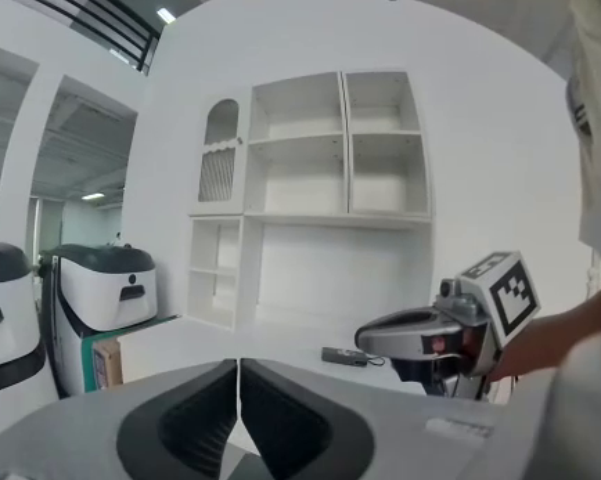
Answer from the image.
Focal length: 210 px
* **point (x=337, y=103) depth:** 1029 millimetres.
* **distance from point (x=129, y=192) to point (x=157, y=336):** 1438 millimetres.
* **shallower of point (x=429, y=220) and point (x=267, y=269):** Point (x=429, y=220).
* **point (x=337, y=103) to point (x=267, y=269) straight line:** 942 millimetres.
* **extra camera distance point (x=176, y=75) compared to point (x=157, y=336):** 773 millimetres.
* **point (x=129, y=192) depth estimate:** 1389 millimetres.
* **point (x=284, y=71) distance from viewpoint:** 1165 millimetres.
